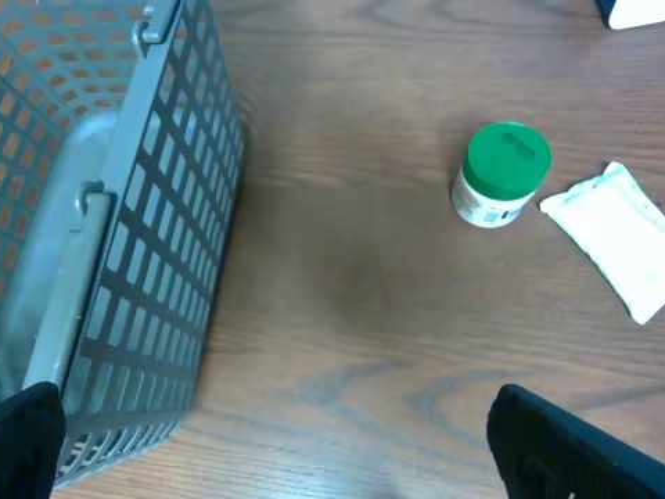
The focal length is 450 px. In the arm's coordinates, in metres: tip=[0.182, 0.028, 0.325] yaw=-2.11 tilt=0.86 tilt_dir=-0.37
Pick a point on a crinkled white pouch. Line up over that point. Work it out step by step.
Crinkled white pouch: at (651, 265)
Going straight down, the gripper lands at: (338, 428)
Offset right in the picture: about 0.280 m
Offset up in the picture: about 0.134 m
Picture right, in the arm's axes = (cos(yaw), sin(yaw)) = (cos(-2.11), sin(-2.11)) = (-0.513, -0.858)
Picture up, in the arm's axes = (-sin(yaw), cos(yaw)) = (0.858, -0.513)
Move = offset right * picture right + offset up * picture up = 0.280 * (-0.513, -0.858) + 0.134 * (0.858, -0.513) = (-0.029, -0.309) m
Target = tip + move = (0.182, 0.028) + (-0.029, -0.309) = (0.153, -0.281) m
Length of the move = sqrt((-0.029)^2 + (-0.309)^2) = 0.310 m
Lined up before the move (within 0.02 m)? 0.310 >= 0.02, so no
